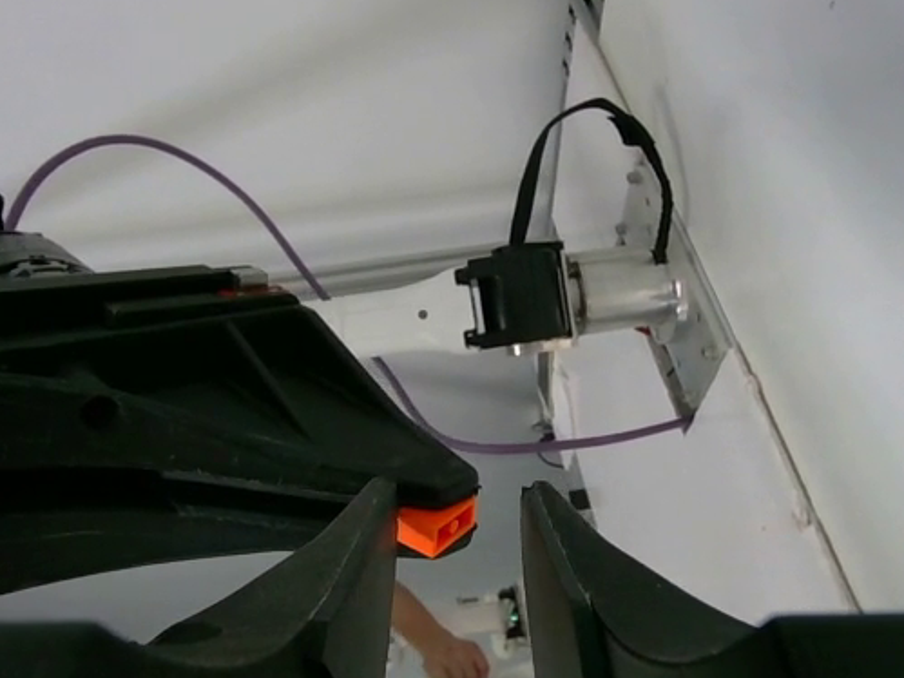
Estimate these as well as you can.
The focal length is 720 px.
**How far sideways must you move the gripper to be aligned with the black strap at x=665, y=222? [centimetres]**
right 14.7 cm

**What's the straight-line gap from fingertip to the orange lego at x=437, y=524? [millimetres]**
9 mm

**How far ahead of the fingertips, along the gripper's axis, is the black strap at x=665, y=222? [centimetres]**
34.9 cm

